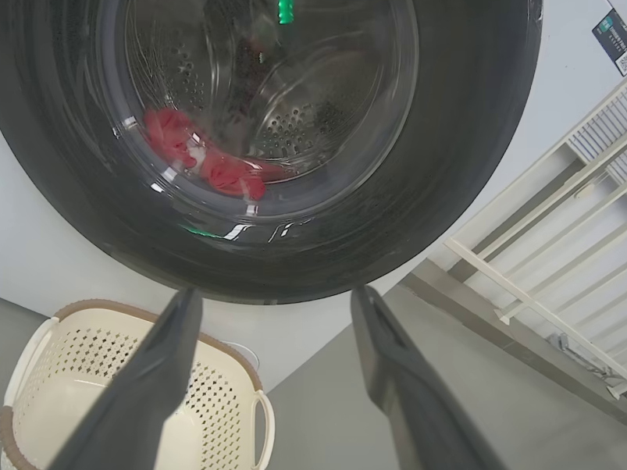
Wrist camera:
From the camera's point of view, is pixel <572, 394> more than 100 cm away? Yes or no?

Yes

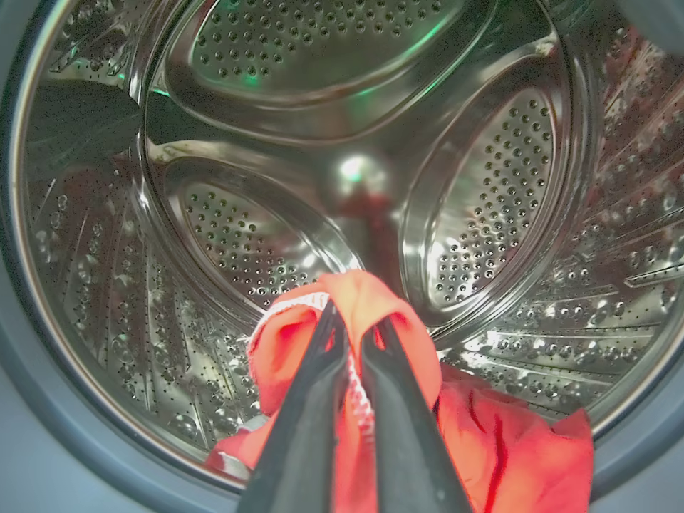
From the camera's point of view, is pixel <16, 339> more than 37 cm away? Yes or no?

No

